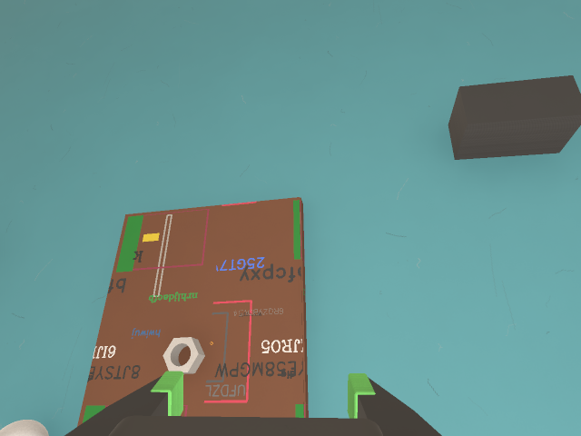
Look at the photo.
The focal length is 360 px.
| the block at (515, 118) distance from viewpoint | 22.1cm |
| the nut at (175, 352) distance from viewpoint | 21.7cm |
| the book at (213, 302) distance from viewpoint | 23.2cm |
